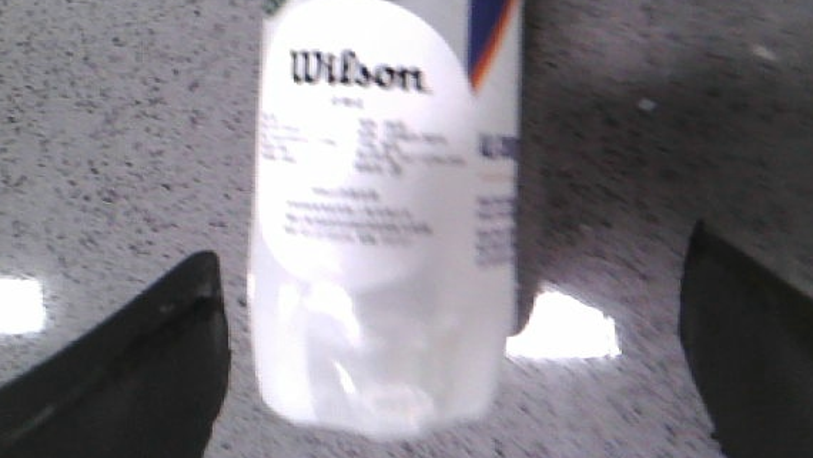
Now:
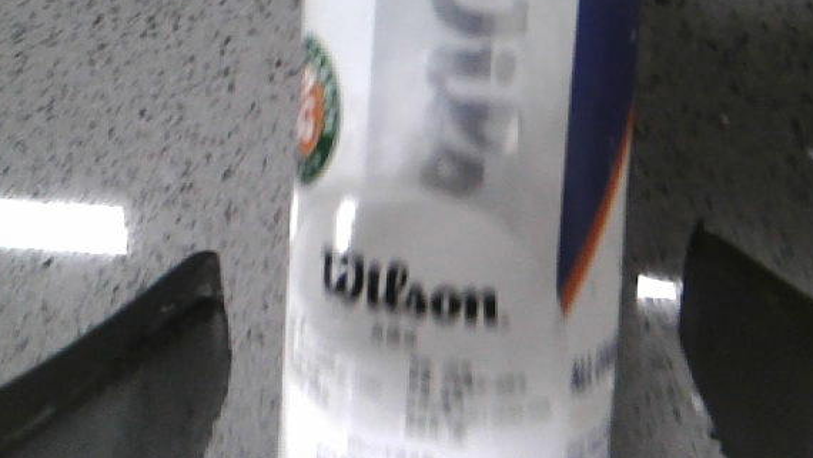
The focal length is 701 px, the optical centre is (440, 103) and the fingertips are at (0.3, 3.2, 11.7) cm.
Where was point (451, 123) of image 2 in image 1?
out of view
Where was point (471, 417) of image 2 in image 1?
[406, 161]
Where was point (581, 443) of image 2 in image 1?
[490, 201]
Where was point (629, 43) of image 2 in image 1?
out of view
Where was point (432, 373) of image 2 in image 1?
[375, 131]
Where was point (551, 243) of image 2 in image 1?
[461, 37]
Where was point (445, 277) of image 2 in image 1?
[384, 57]
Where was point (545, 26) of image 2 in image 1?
out of view
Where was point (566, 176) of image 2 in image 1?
out of view
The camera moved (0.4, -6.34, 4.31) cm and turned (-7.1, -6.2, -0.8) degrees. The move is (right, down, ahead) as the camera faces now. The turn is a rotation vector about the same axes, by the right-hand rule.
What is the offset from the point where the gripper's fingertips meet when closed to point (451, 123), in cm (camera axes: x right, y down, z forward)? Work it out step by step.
In image 1: out of view, so can't triangulate
Depth by eye ≈ 12.5 cm
Right of the camera = (x − centre x) × depth / focal length = (451 − 440) × 12.5 / 701 = 0.2 cm
Down from the camera = (y − centre y) × depth / focal length = (123 − 103) × 12.5 / 701 = 0.4 cm
From the fingertips = (right, down, depth) − fingertips = (0.2, 0.4, 12.5) − (0.3, 3.2, 11.7) = (-0.1, -2.8, 0.8) cm
Between the fingers? no
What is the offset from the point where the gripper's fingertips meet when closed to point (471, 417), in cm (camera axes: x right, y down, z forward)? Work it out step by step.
In image 1: (406, 161)
Lens distortion: small
Without the rotation = (406, 161) rotated by (7.1, 6.2, 0.8) degrees = (482, 74)
Shift in y = 74 − 417 = -343 px
Pixels from centre = 74 − 103 = -29 px
Depth = (focal length × move down − pixels from centre × move ahead) / shift = (701 × (-6.34) − (-29) × 4.31) / (-343) = (-4444.34 − (-124.99)) / (-343) = -4319.35 / (-343) = 12.6 cm
Right of the camera = (x − centre x) × depth / focal length = (471 − 440) × 12.6 / 701 = 0.6 cm
Down from the camera = (y − centre y) × depth / focal length = (417 − 103) × 12.6 / 701 = 5.6 cm
From the fingertips = (right, down, depth) − fingertips = (0.6, 5.6, 12.6) − (0.3, 3.2, 11.7) = (0.3, 2.4, 0.9) cm
Between the fingers? no
